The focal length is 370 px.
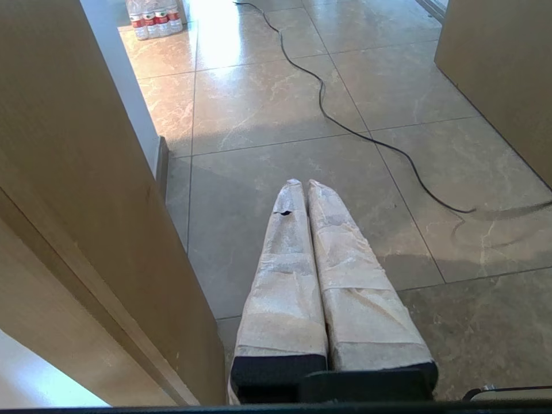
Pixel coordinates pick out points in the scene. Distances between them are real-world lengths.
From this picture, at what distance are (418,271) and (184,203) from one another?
664 millimetres

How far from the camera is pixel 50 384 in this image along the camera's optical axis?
1.228 ft

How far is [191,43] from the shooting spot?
188.2cm

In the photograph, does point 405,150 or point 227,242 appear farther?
point 405,150

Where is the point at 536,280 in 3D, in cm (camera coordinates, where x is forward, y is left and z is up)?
(84.5, -59.3, -16.7)

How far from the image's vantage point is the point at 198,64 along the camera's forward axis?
5.626 feet

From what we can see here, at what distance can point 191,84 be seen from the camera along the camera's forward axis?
158.3 cm

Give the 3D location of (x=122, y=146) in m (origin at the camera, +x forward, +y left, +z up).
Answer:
(0.373, 0.153, 0.060)

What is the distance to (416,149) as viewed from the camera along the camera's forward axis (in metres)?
1.196

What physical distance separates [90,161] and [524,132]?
3.924ft

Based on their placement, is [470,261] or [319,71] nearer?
[470,261]

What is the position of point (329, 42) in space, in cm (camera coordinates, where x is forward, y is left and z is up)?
(178.0, -25.4, 78.2)

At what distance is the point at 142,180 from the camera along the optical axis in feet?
1.367

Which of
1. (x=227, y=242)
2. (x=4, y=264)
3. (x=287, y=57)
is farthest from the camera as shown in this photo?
(x=287, y=57)

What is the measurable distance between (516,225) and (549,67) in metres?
0.421

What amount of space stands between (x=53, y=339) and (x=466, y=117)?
1364 mm

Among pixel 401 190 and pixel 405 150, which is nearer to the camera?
pixel 401 190

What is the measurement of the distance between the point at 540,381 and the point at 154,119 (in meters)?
1.376

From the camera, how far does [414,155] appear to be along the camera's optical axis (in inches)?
46.23

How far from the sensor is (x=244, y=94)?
1.500 m

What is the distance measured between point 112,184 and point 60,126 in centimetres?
8.2

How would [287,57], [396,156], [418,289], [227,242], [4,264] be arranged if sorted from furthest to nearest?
[287,57], [396,156], [227,242], [418,289], [4,264]

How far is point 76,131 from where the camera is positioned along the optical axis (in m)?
0.284
